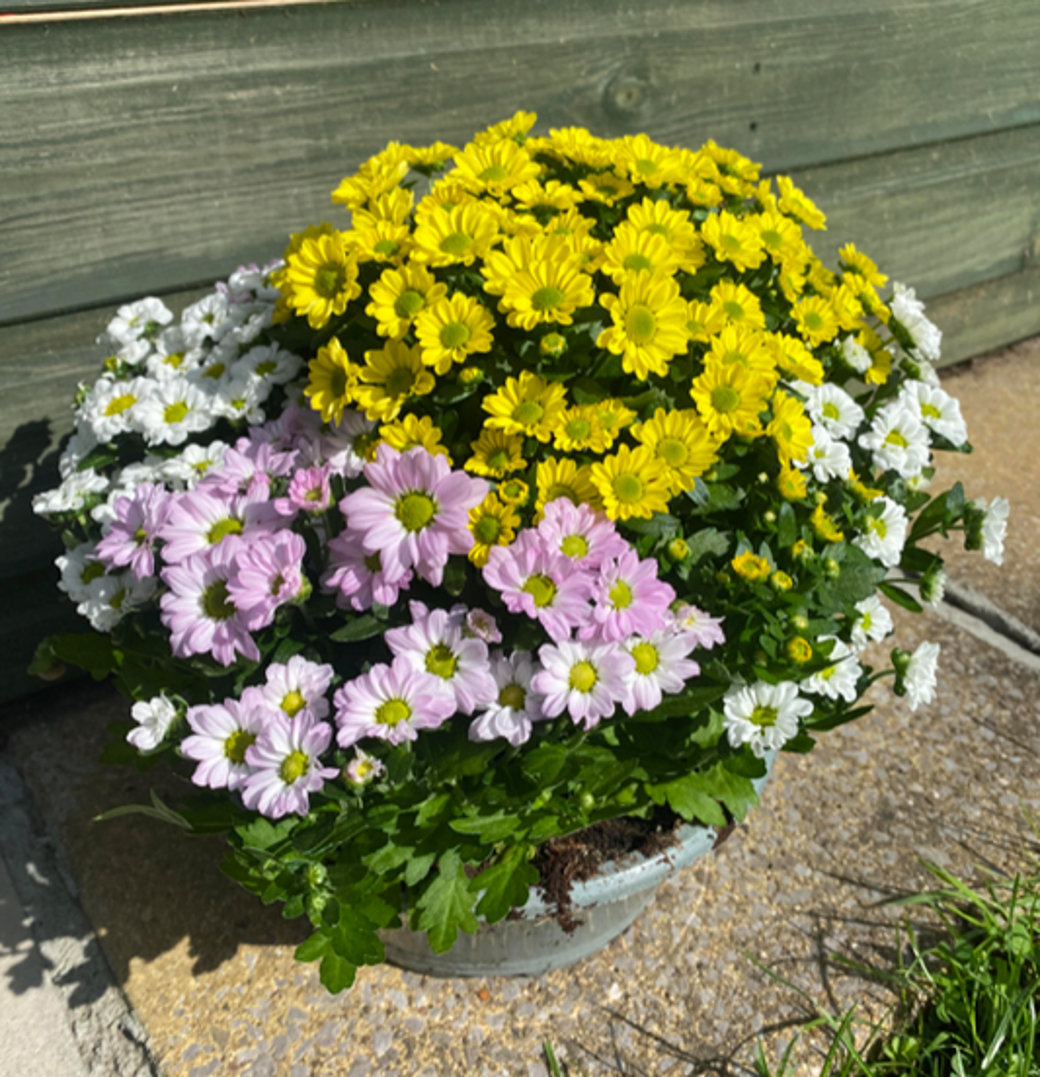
**Question:** Can the hand, opened 8 cm, get around the lilac daisy-like bloom at (414,512)?
**Answer:** Yes.

**Question:** which is nearer, the grey plastic pot or the potted chrysanthemum plant
Answer in a sentence.
**Answer:** The potted chrysanthemum plant is in front.

**Question:** Looking at the potted chrysanthemum plant, how wide is it? Give it in centimetres. Tell me briefly.
**Answer:** Maybe 38.9 cm.

**Question:** Give me the range from the camera to the lilac daisy-like bloom at (414,512). Give it in centimetres. Tell me briefly.
**Answer:** 58.6 cm or so.

**Question:** how far away is the yellow chrysanthemum flower at (646,324) from the camera in this shot
Give it in centimetres. Tell me briefly.
**Answer:** Roughly 60.7 cm.

